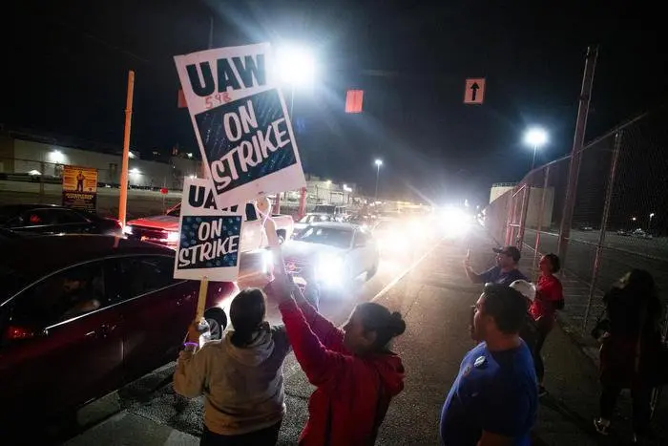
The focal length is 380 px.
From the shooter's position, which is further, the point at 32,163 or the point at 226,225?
the point at 32,163

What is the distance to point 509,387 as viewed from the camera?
5.64ft

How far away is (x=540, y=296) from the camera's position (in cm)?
442

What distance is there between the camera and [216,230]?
2.81m

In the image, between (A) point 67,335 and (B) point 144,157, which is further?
(B) point 144,157

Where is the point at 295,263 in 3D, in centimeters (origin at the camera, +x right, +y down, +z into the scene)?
(-81, 84, 789)

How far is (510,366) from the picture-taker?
178cm

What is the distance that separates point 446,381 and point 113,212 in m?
21.5

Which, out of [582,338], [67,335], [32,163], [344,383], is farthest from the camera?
[32,163]

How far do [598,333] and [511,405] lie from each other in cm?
291

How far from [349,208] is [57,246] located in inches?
1335

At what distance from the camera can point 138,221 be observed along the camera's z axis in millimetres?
10133

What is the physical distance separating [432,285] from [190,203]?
911 centimetres

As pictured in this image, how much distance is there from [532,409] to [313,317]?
117 cm

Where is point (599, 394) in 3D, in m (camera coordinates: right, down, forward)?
(3.27, 2.12, 4.64)

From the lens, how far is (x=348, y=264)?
30.2 feet

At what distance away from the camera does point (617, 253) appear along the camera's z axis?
796 inches

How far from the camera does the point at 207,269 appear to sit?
2.79 m

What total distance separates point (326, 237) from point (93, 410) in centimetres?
663

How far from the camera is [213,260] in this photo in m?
2.83

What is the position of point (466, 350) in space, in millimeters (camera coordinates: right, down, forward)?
(2076, 1993, 5918)

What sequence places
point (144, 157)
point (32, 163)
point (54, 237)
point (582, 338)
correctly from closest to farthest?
1. point (54, 237)
2. point (582, 338)
3. point (32, 163)
4. point (144, 157)

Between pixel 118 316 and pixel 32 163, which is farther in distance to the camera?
pixel 32 163
